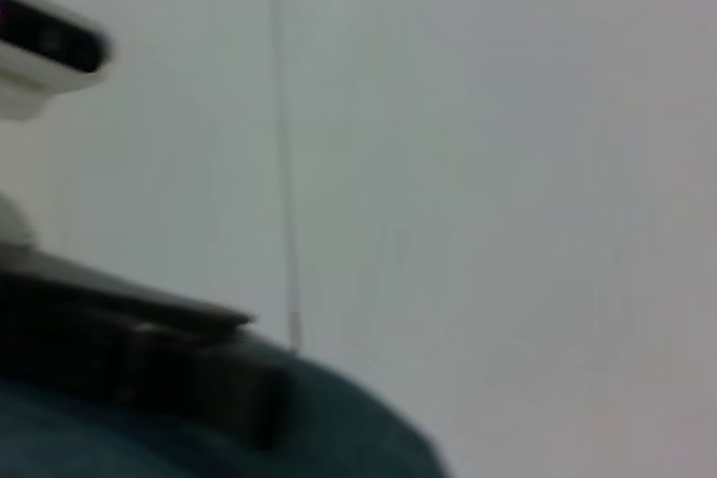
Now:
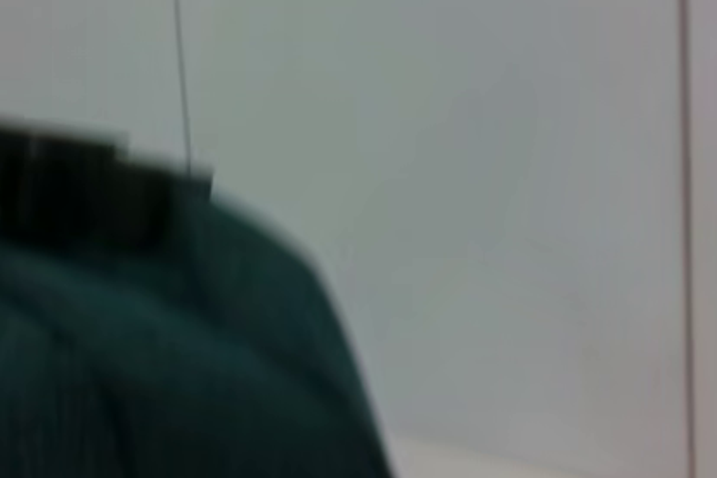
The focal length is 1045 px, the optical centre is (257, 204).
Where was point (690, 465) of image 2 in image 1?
out of view
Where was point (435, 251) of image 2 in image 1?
[566, 393]
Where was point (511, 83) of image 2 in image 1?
[651, 223]
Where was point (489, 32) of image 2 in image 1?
[627, 168]
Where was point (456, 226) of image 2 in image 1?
[589, 367]
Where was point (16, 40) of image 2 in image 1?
[134, 156]
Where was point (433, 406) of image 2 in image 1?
out of view
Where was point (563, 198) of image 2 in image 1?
[710, 346]
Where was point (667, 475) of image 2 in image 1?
out of view
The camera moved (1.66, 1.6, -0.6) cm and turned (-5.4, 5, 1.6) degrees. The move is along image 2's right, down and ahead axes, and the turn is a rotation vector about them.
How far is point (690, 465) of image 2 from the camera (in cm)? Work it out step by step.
Match in image 1: out of view, so can't triangulate
Depth by eye ≈ 48.6 cm
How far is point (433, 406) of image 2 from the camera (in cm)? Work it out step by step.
Match in image 1: out of view, so can't triangulate
Depth by eye ≈ 59.5 cm
